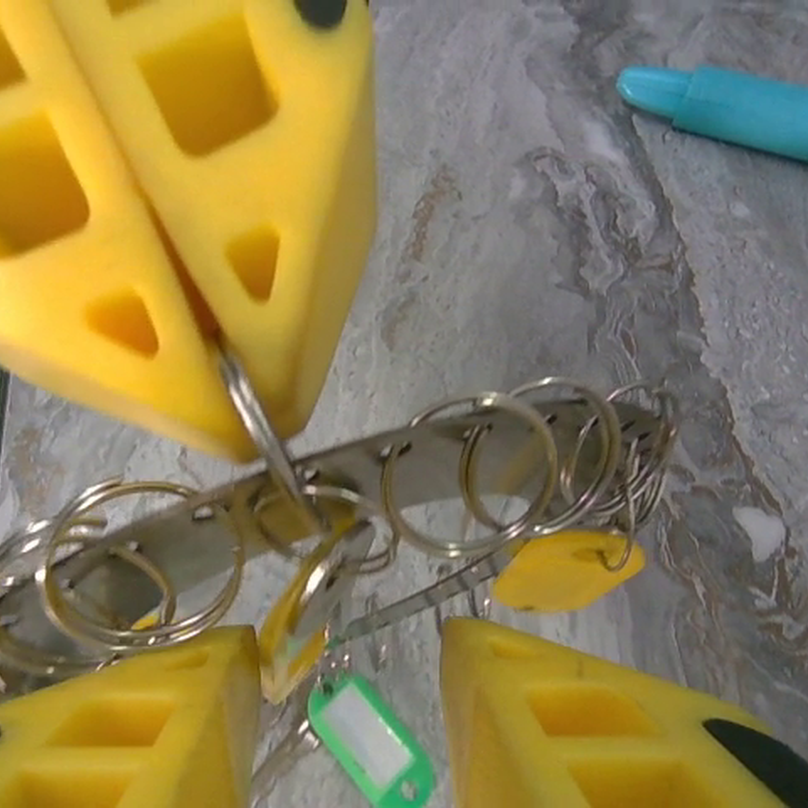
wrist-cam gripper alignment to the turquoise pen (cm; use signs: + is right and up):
[22.8, 6.2]
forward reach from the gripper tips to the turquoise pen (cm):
29.7
